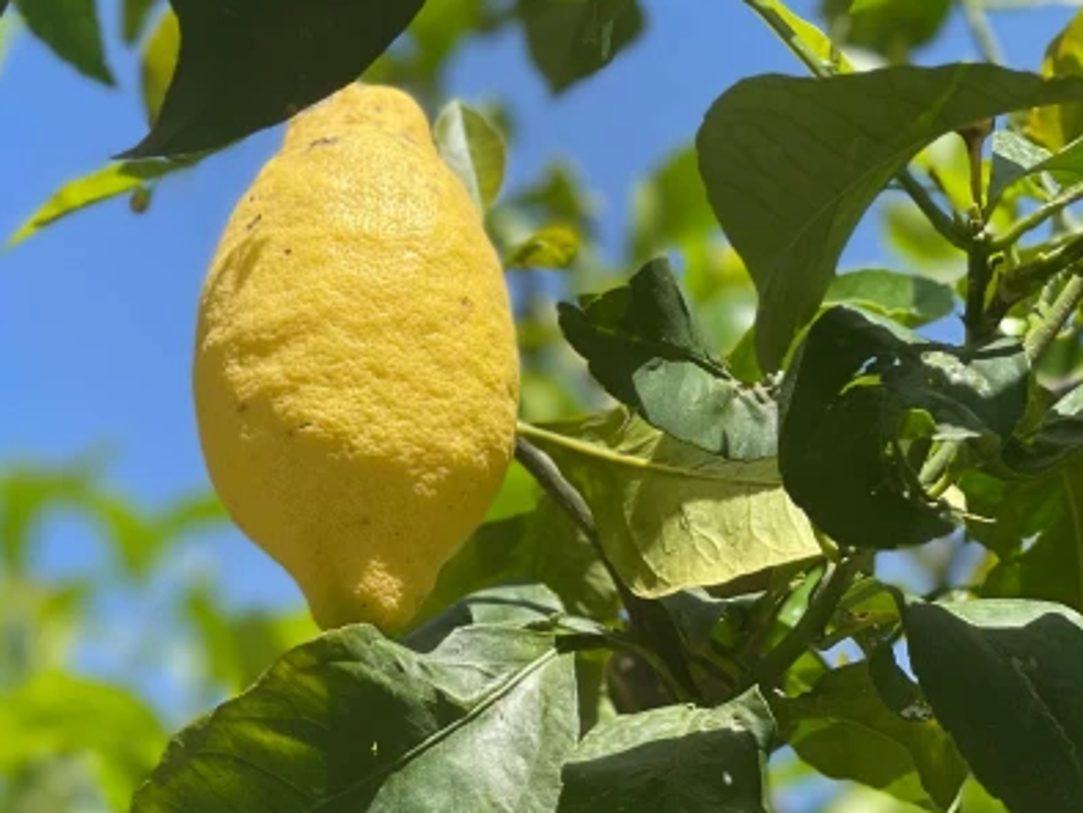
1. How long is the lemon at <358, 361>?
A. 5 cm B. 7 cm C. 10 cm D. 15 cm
C
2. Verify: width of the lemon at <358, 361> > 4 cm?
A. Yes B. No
A
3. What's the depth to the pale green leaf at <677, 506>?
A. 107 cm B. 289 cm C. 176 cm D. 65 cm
D
